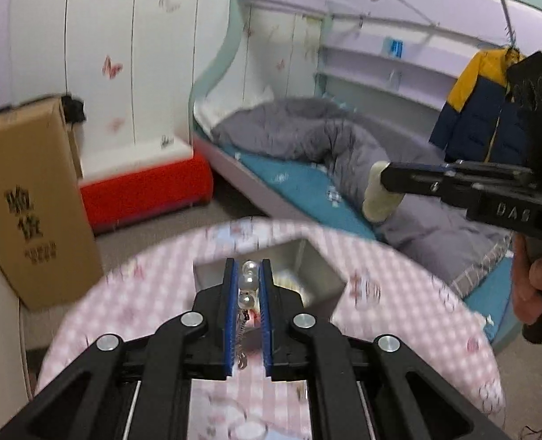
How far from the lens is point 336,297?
282 millimetres

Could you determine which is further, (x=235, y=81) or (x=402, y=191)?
(x=235, y=81)

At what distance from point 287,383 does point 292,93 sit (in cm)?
217.6

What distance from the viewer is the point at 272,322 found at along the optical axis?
0.281 ft

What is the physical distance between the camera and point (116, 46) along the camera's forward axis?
1.111 metres

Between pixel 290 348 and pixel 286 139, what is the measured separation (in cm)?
133.9

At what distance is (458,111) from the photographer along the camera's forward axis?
116.0cm

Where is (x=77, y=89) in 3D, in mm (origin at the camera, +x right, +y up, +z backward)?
(-1052, 701, -1099)

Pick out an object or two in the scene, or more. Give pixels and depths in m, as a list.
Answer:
- grey duvet (313,143): 1.287 m
- grey metal box (320,276): 0.326 m
- pendant (376,194): 0.179 m
- tall cardboard box (20,210): 0.664 m
- pink checked table (140,316): 0.286 m

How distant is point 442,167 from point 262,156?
124.3cm

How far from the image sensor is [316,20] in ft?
5.873

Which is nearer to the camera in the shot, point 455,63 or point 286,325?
point 286,325

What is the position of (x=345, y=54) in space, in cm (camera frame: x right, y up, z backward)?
(62.0, 129.9, -184.3)

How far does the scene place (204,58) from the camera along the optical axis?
1484mm

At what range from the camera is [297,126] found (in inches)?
55.76

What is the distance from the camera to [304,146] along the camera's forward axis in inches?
51.29

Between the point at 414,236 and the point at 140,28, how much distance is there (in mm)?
1654

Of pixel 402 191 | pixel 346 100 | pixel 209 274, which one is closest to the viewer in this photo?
pixel 402 191
